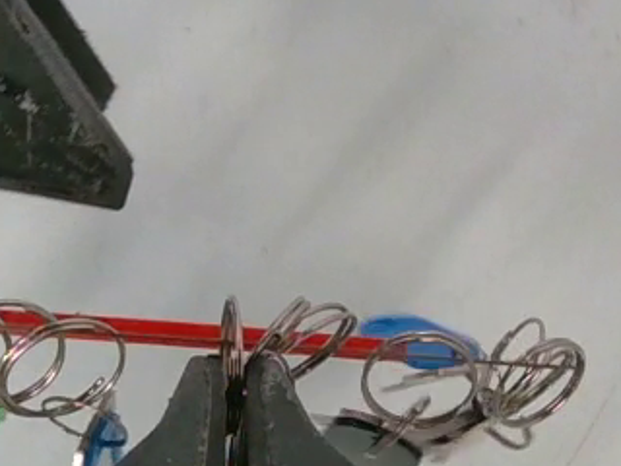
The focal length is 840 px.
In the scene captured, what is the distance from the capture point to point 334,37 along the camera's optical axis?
1.339 ft

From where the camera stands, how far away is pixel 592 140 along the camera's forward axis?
39.3cm

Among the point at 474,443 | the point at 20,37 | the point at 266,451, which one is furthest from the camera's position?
the point at 474,443

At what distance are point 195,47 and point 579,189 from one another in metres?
0.190

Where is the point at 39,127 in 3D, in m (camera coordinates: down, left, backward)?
(-0.024, 0.061, -0.185)

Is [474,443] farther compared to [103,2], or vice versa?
[103,2]

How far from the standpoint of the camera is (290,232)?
1.231 feet

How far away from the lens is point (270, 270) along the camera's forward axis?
0.369 meters

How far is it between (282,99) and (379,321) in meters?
0.115

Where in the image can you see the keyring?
(231, 342)

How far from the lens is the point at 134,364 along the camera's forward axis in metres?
0.355

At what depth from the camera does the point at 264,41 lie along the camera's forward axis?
0.407 metres

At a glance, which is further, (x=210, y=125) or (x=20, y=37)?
(x=210, y=125)

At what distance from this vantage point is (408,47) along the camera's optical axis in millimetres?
407

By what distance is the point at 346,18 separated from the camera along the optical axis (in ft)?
1.352

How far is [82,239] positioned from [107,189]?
0.186m

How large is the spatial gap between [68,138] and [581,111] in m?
0.278

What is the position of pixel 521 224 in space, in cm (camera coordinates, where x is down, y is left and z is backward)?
(-0.3, -9.2, -37.9)
